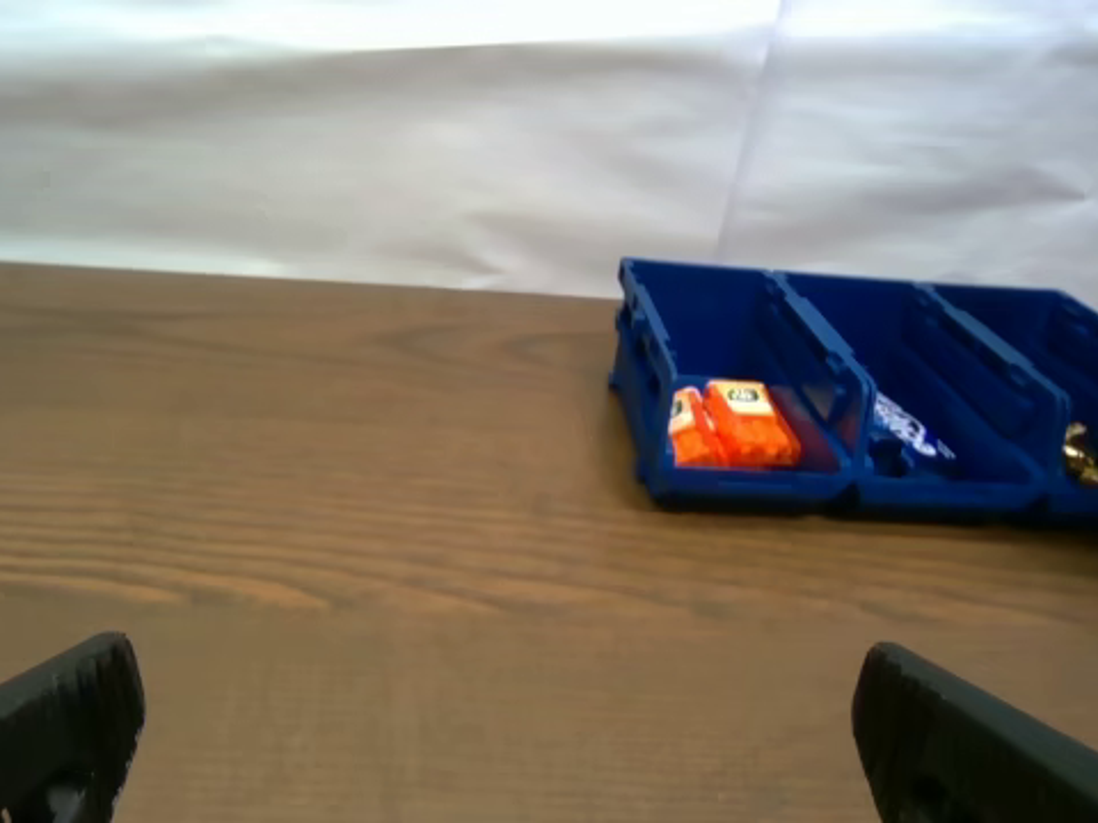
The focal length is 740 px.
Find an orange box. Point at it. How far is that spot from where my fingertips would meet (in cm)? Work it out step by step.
Where the fingertips would meet: at (484, 687), depth ≈ 9.6 cm
Orange box: at (760, 444), depth ≈ 38.6 cm
Ahead = object depth − fingertip depth = 38.6 − 9.6 = 29.0 cm
Right of the fingertips ≈ 14.5 cm
Down from the fingertips ≈ -2.0 cm
Total distance = √(ahead² + right² + down²) = √(29.0² + 14.5² + (-2.0)²) = 32.5 cm
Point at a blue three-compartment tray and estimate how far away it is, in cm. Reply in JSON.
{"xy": [998, 362], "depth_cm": 39.4}
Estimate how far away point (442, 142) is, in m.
0.541
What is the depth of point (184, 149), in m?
0.543
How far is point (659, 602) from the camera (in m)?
0.334
